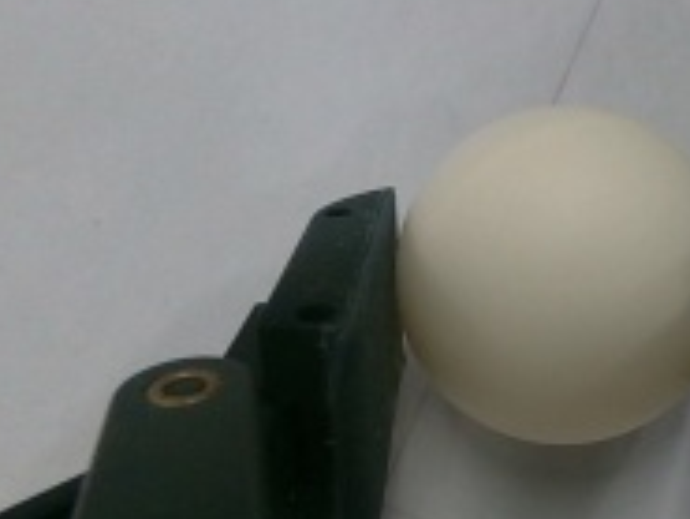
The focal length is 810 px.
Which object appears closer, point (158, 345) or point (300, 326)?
point (300, 326)

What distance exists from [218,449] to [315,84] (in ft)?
0.256

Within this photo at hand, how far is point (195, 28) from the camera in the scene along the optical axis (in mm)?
138

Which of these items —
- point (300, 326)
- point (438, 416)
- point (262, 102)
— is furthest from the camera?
point (262, 102)

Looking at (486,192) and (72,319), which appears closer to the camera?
(486,192)

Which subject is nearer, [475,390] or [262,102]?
[475,390]

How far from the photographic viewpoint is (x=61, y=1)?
13.9cm

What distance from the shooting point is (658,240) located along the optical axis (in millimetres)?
81

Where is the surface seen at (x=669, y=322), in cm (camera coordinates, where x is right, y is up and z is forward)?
(3.4, -0.7, 8.1)

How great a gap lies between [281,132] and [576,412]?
0.220 ft

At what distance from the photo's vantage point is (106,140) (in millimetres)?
127

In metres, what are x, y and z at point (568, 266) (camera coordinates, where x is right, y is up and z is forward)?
(0.023, -0.001, 0.080)

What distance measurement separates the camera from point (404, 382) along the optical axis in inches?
4.37

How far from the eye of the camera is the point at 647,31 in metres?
0.143

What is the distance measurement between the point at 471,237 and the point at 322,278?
16 millimetres

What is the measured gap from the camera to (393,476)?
0.343ft

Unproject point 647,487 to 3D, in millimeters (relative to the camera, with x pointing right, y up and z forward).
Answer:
(41, -31, 104)

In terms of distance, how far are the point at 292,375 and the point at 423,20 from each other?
0.273 feet

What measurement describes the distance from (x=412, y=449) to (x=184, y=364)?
0.037m

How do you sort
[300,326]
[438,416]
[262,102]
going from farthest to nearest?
1. [262,102]
2. [438,416]
3. [300,326]

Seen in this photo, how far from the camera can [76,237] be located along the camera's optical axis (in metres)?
0.120

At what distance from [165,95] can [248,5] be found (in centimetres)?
2.2

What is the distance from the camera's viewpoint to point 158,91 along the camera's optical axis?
0.132 m
